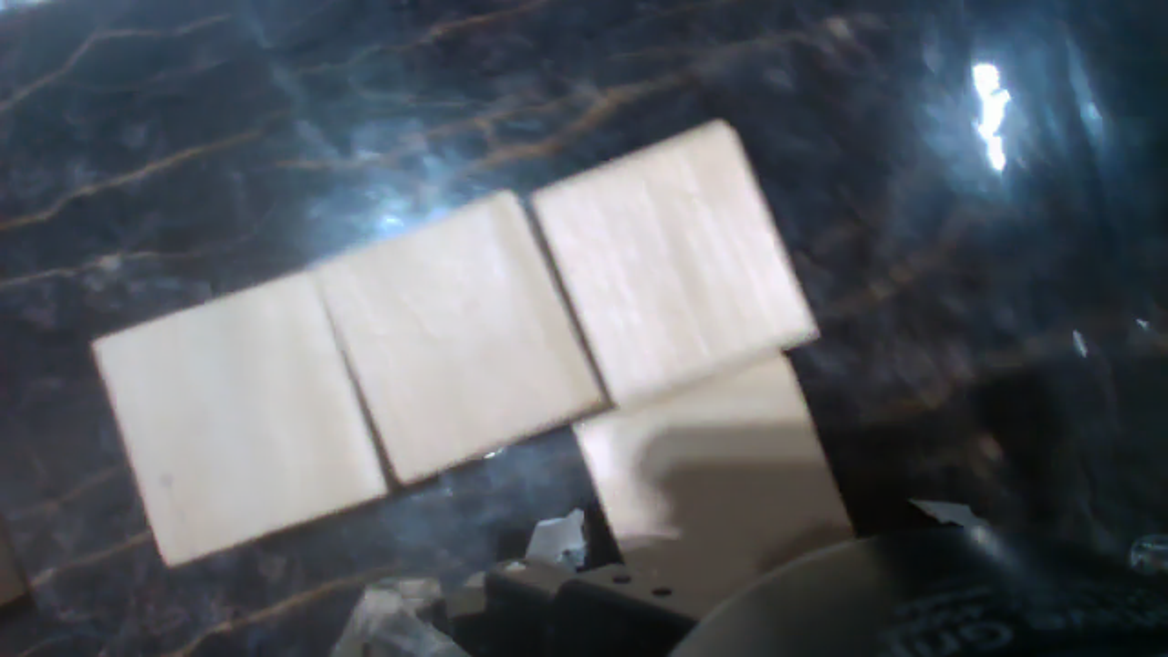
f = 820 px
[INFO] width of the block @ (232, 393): 5.8 cm.
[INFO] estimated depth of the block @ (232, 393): 21.3 cm.
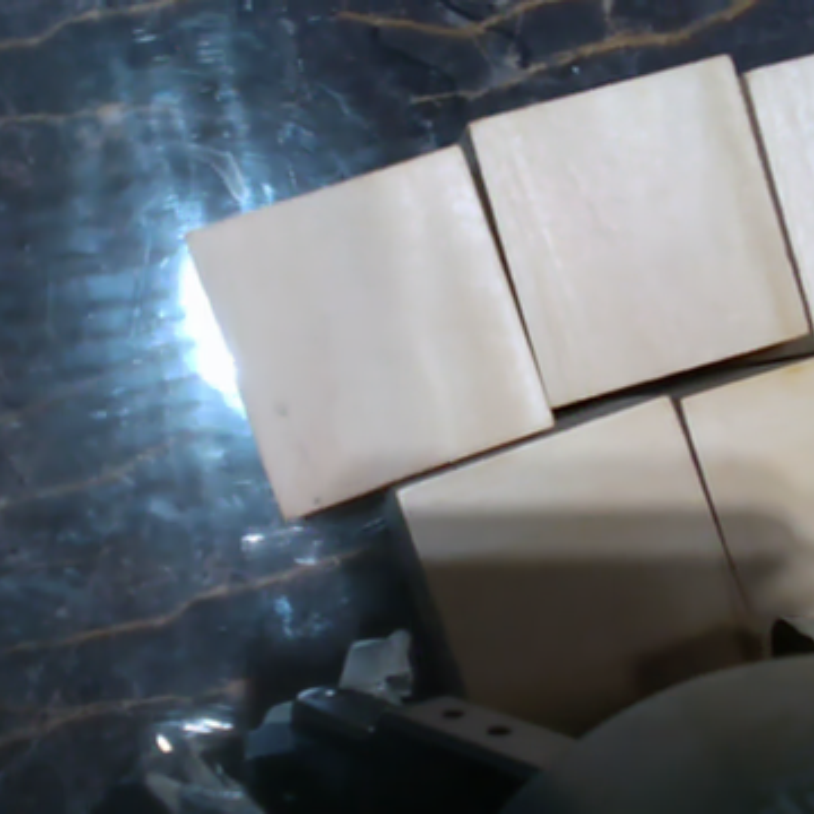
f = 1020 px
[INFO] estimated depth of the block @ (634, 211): 21.0 cm.
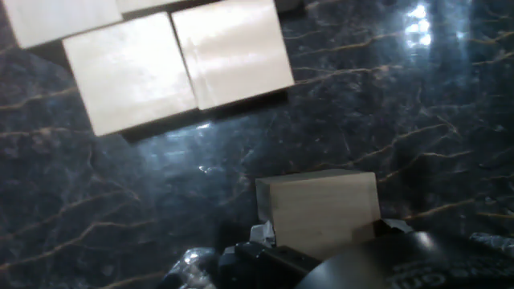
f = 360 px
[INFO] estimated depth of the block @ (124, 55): 20.9 cm.
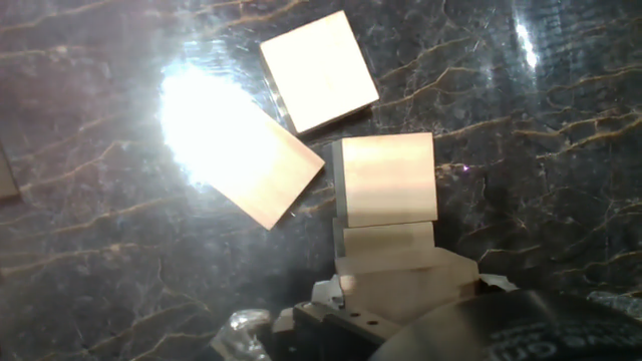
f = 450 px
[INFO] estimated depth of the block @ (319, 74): 29.0 cm.
